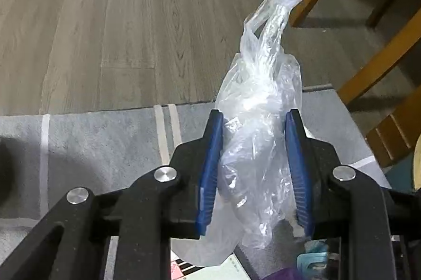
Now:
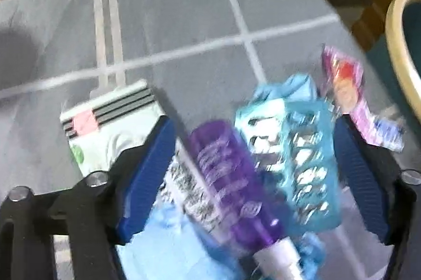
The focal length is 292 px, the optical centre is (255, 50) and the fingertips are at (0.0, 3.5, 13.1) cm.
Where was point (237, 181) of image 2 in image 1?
out of view
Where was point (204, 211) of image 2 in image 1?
out of view
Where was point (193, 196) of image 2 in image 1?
out of view
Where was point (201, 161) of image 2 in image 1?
out of view
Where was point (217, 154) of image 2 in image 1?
out of view
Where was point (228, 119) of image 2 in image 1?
[292, 265]
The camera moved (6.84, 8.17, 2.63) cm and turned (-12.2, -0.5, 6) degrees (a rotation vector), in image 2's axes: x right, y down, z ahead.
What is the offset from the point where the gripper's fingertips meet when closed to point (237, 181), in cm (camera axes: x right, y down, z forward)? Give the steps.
Same point in image 1: out of view, so can't triangulate
Depth by eye ~ 15.7 cm
Right of the camera ~ -1.0 cm
Down from the camera ~ 7.6 cm
From the fingertips = (right, down, depth) - fingertips = (-1.0, 7.6, 15.7) - (0.0, 3.5, 13.1) = (-1.0, 4.1, 2.6) cm
Would closing now pinch that exact spot? no
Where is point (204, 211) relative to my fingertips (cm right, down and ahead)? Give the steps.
Same point in image 1: out of view, so can't triangulate
Depth by eye ~ 16.1 cm
Right of the camera ~ -3.2 cm
Down from the camera ~ 10.1 cm
From the fingertips = (right, down, depth) - fingertips = (-3.2, 10.1, 16.1) - (0.0, 3.5, 13.1) = (-3.2, 6.6, 3.0) cm
Would closing now pinch that exact spot? no
